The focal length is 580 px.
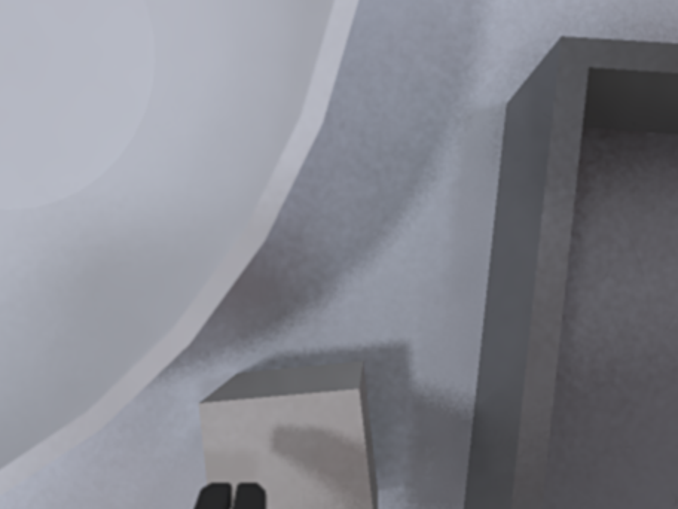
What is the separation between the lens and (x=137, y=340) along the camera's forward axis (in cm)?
10.2

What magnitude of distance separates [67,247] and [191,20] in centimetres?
6.6

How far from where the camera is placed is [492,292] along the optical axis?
5.48 inches

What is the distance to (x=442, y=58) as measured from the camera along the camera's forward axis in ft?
0.488

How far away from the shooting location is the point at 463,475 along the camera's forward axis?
0.482ft

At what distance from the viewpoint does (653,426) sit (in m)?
0.141

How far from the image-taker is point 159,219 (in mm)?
137

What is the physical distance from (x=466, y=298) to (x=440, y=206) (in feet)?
0.079

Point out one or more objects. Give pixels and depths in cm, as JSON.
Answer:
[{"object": "block", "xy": [299, 456], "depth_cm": 11.7}, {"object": "bowl", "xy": [57, 161], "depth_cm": 15.1}, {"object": "tray", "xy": [635, 338], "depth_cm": 14.2}]

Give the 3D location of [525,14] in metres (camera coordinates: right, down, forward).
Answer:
(0.047, -0.060, 0.147)

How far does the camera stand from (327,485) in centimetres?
11.6

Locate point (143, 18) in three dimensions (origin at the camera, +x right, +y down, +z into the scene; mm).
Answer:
(-51, -62, 150)

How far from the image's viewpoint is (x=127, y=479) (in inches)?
6.01
